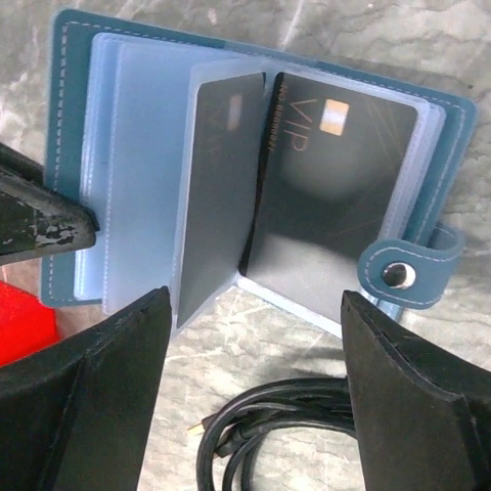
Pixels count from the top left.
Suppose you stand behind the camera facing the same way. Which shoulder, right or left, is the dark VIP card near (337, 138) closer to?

right

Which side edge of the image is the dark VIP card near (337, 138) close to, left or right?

right

